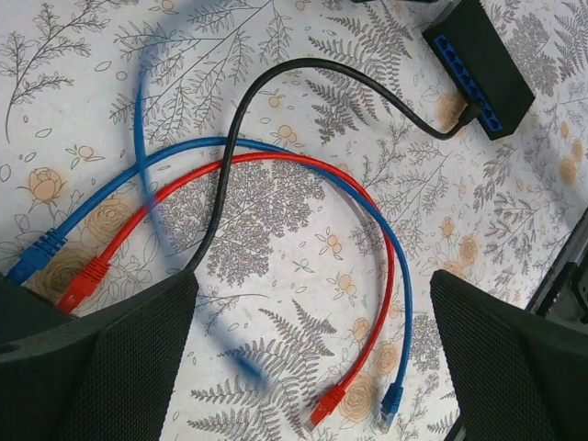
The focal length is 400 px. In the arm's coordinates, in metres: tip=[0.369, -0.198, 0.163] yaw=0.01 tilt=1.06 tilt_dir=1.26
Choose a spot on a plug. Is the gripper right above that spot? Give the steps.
Plug: at (36, 256)
Spot straight below the gripper: (211, 268)
Offset right in the picture ≈ -0.100 m
Offset up in the picture ≈ 0.006 m
Picture right, in the arm's axes = (cos(yaw), sin(yaw)) = (cos(0.01), sin(0.01)) = (1.000, 0.010)
Picture up, in the arm's axes = (-sin(yaw), cos(yaw)) = (-0.010, 1.000)
Move = offset right × picture right + offset up × picture up = -0.100 × (1.000, 0.010) + 0.006 × (-0.010, 1.000) = (-0.100, 0.005) m
Target = tip + move = (0.369, -0.198) + (-0.100, 0.005) = (0.269, -0.193) m
Distance to move = √((-0.100)² + 0.005²) = 0.100 m
Lined up (within 0.02 m)? 0.100 ≥ 0.02, so no
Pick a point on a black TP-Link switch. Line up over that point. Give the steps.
Black TP-Link switch: at (460, 36)
Spot straight below the gripper: (211, 268)
Offset right in the picture ≈ 0.226 m
Offset up in the picture ≈ 0.226 m
Picture right, in the arm's axes = (cos(yaw), sin(yaw)) = (cos(0.01), sin(0.01)) = (1.000, 0.010)
Picture up, in the arm's axes = (-sin(yaw), cos(yaw)) = (-0.010, 1.000)
Move = offset right × picture right + offset up × picture up = 0.226 × (1.000, 0.010) + 0.226 × (-0.010, 1.000) = (0.224, 0.228) m
Target = tip + move = (0.369, -0.198) + (0.224, 0.228) = (0.593, 0.030) m
Distance to move = √(0.224² + 0.228²) = 0.320 m
Lined up before the move (within 0.02 m)? 0.320 ≥ 0.02, so no
